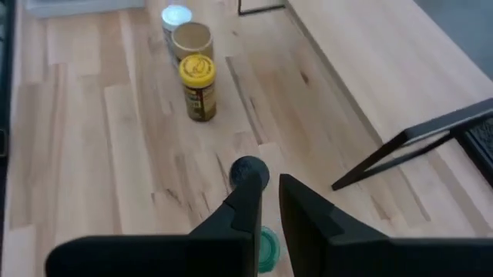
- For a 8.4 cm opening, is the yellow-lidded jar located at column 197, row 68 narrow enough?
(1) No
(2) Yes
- (2) Yes
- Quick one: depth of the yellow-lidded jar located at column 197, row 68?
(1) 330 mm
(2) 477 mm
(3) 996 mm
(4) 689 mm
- (1) 330 mm
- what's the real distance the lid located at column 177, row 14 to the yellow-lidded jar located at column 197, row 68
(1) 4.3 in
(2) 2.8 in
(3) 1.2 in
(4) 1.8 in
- (1) 4.3 in
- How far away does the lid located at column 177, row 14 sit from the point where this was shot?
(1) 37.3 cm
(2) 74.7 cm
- (1) 37.3 cm
